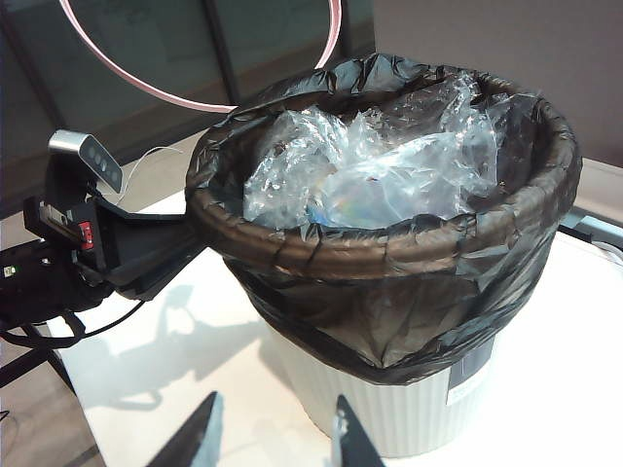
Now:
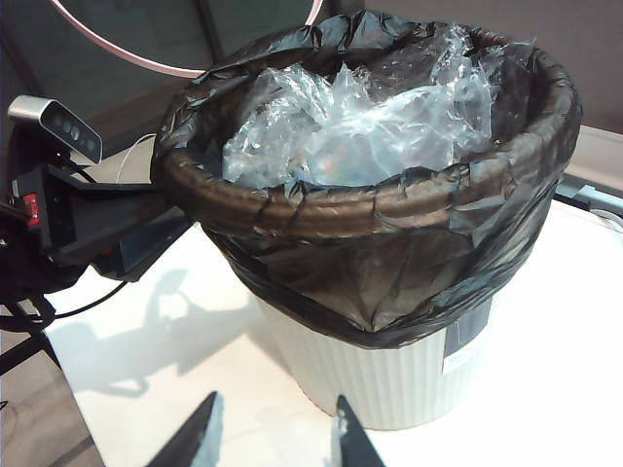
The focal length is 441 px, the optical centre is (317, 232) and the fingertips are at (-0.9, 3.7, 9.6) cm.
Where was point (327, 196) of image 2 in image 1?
[342, 239]
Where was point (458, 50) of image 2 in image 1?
[467, 98]
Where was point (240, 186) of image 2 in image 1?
[260, 226]
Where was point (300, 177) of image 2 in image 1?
[315, 215]
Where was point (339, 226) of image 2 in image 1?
[352, 269]
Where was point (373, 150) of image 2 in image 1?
[385, 194]
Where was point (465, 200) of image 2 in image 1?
[472, 249]
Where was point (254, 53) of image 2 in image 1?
[272, 98]
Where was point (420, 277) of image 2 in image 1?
[428, 317]
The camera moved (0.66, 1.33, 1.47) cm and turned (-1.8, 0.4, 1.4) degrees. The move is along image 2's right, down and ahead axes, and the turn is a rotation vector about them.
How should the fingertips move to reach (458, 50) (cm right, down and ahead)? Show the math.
In image 1: (467, 98)
Lens distortion: small
Without the rotation = (467, 98) rotated by (1.8, -0.4, -1.4) degrees = (462, 79)
Disparity in y = 79 - 50 = 29 px
Pixels from centre = 79 - 232 = -153 px
Depth = (focal length * move down - pixels from centre * move ahead) / disparity = (441 * 1.33 - (-153) * 1.47) / 29 = (586.53 - (-224.91)) / 29 = 811.44 / 29 = 28.0 cm
Right of the camera = (x - centre x) * depth / focal length = (458 - 317) * 28.0 / 441 = 9.0 cm
Down from the camera = (y - centre y) * depth / focal length = (50 - 232) * 28.0 / 441 = -11.6 cm
Offset = (right, down, depth) - fingertips = (9.0, -11.6, 28.0) - (-0.9, 3.7, 9.6) = (9.9, -15.3, 18.4) cm
If I closed now, would that point be between the fingertips? no
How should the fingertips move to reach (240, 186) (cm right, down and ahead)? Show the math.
In image 1: (260, 226)
Lens distortion: small
Without the rotation = (260, 226) rotated by (1.8, -0.4, -1.4) degrees = (257, 214)
Disparity in y = 214 - 186 = 28 px
Pixels from centre = 214 - 232 = -18 px
Depth = (focal length * move down - pixels from centre * move ahead) / disparity = (441 * 1.33 - (-18) * 1.47) / 28 = (586.53 - (-26.46)) / 28 = 612.99 / 28 = 21.9 cm
Right of the camera = (x - centre x) * depth / focal length = (240 - 317) * 21.9 / 441 = -3.8 cm
Down from the camera = (y - centre y) * depth / focal length = (186 - 232) * 21.9 / 441 = -2.3 cm
Offset = (right, down, depth) - fingertips = (-3.8, -2.3, 21.9) - (-0.9, 3.7, 9.6) = (-2.9, -6.0, 12.3) cm
If I closed now, would that point be between the fingertips? no
